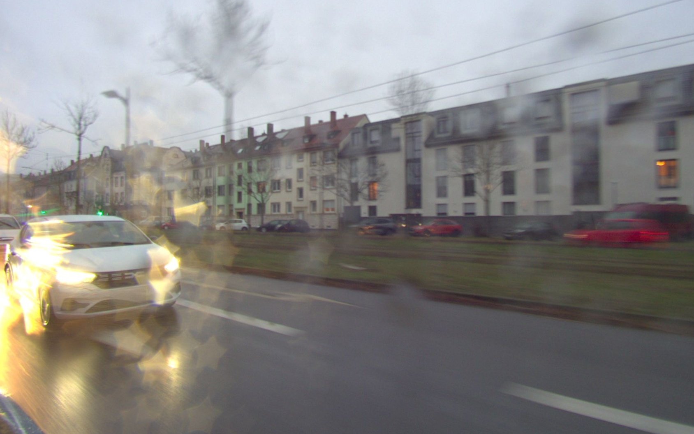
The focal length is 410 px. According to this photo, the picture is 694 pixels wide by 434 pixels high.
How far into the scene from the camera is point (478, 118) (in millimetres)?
40931

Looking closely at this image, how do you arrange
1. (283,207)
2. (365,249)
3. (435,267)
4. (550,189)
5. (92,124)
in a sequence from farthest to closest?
(283,207) > (550,189) > (92,124) > (365,249) > (435,267)

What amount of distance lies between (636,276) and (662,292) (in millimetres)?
1733

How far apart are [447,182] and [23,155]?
39.0m

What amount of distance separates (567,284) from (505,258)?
5432mm

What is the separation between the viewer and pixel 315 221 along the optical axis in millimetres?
53342

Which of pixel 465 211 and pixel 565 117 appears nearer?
pixel 565 117

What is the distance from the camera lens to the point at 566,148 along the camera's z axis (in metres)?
35.7

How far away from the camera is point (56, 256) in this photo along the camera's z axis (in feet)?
19.6

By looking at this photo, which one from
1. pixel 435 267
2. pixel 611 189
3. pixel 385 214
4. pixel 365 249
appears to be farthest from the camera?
pixel 385 214

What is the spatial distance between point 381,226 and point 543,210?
14514 millimetres

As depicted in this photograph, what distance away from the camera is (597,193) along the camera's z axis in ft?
113

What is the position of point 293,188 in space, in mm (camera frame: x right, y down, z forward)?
(-7382, -3781, 55916)

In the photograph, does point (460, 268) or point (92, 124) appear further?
point (92, 124)

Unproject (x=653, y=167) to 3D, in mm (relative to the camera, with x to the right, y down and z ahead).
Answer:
(23480, -3696, 31981)

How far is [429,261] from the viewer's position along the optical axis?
11009 millimetres

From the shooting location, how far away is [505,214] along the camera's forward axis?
38930mm

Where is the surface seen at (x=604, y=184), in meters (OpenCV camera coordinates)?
(20.93, -2.63, 33.90)

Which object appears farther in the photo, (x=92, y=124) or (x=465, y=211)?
(x=465, y=211)

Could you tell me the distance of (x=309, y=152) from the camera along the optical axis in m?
54.0

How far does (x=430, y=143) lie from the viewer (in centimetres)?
4286

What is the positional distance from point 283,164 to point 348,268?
49.2 metres

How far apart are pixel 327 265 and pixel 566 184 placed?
106 feet
